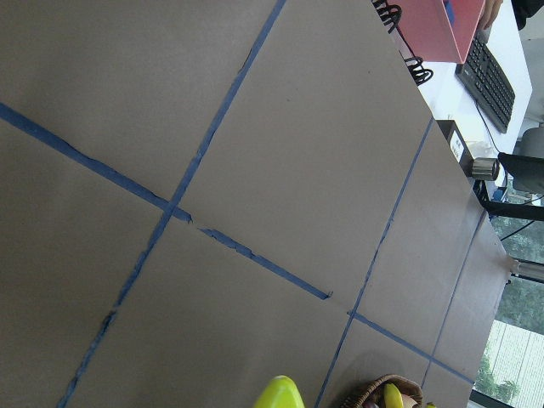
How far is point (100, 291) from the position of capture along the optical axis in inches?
13.87

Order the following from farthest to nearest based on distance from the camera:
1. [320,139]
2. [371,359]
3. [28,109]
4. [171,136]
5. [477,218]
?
1. [477,218]
2. [371,359]
3. [320,139]
4. [171,136]
5. [28,109]

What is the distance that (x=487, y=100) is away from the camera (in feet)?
3.767

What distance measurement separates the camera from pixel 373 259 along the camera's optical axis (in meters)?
0.673

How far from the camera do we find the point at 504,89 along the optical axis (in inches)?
48.51

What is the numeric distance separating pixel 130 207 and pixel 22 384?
6.54 inches

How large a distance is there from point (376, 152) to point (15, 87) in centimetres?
49.5

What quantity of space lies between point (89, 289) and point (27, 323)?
0.052m

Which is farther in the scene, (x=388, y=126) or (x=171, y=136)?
(x=388, y=126)

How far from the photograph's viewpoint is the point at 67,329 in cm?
33.7

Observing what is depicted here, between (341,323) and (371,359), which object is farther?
(371,359)

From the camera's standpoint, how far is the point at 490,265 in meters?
1.126

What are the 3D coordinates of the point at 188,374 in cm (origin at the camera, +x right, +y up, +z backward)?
(-9.2, -18.5, -43.4)

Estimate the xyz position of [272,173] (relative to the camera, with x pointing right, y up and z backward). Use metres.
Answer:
(0.000, 0.039, -0.478)

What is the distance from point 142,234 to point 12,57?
0.173 metres

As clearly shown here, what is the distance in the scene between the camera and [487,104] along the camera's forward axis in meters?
1.155

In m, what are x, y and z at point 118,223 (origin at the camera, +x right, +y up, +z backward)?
(-0.138, -0.015, -0.355)

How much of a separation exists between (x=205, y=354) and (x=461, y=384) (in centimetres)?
95.9

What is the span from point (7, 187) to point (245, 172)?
0.753 feet

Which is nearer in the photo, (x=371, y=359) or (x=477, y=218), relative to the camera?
(x=371, y=359)

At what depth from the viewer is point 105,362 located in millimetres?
365

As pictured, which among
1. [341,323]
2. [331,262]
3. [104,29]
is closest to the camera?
[104,29]

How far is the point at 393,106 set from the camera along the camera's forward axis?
0.644 meters
